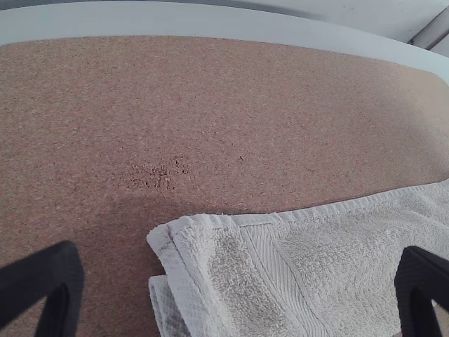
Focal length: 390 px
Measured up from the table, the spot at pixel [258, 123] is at 0.0 centimetres.
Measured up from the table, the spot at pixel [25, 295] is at 12.2 centimetres.
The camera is 20.2 centimetres above the table.
